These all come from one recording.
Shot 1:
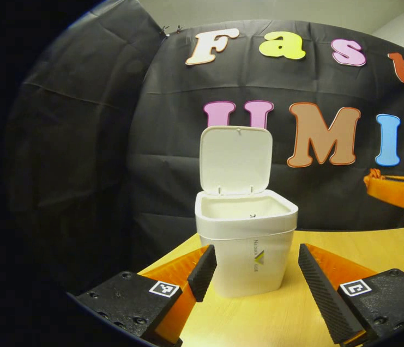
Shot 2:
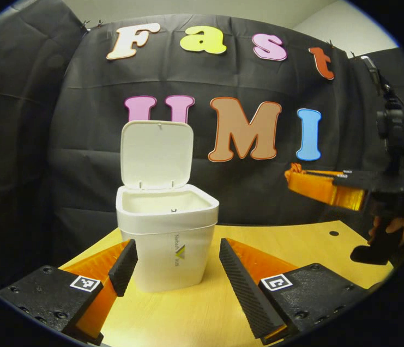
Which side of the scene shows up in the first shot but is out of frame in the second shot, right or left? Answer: left
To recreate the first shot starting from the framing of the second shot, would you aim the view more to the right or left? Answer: left
